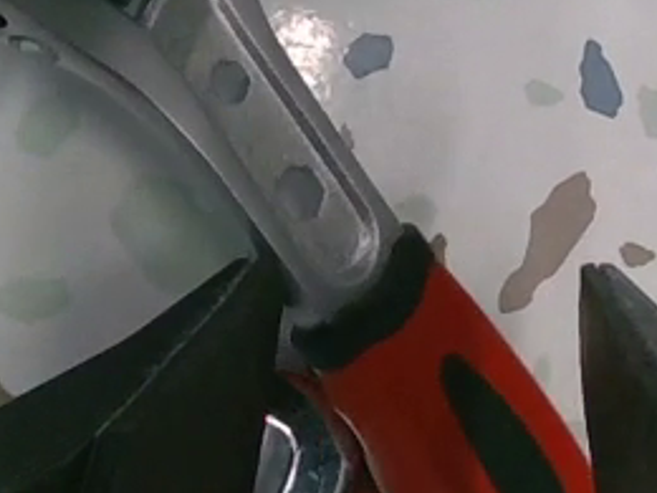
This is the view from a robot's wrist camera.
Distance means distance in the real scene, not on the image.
straight-line distance point column 185, row 466 to point column 82, row 332 - 71 millimeters
depth at point column 562, row 120 - 191 millimeters
distance from camera to point column 185, row 466 - 104 millimeters
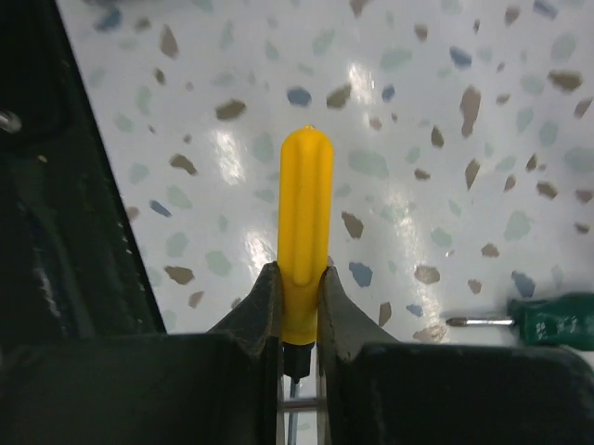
straight-line distance point column 103, row 27 to point column 120, row 288 - 177 millimeters
depth at point column 514, row 157 - 227 millimeters
distance from camera to point column 114, row 82 - 244 millimeters
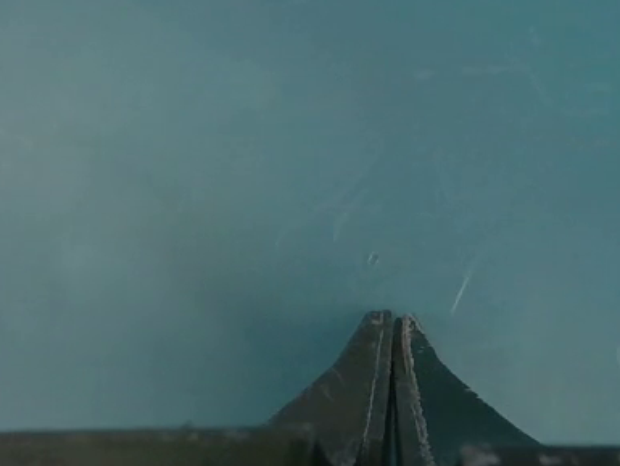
straight-line distance point column 540, row 271 to point column 603, row 407 - 37 millimeters
depth at point column 603, row 407 - 148 millimeters
distance from camera to point column 177, row 23 - 158 millimeters
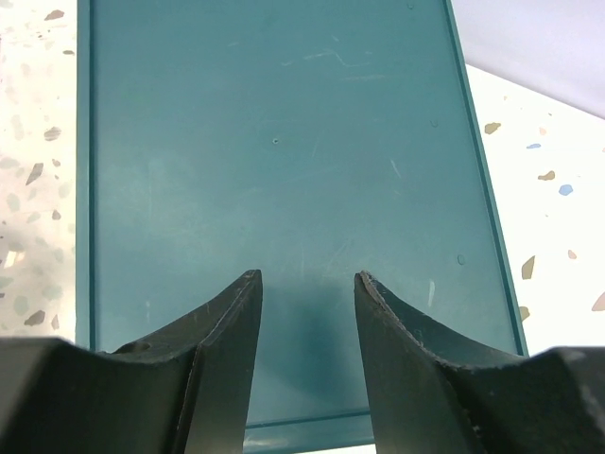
straight-line distance point column 467, row 102 to point column 435, row 180 - 50 millimeters
depth at point column 504, row 256 - 195 millimeters
distance from camera to point column 186, row 218 - 204 millimeters
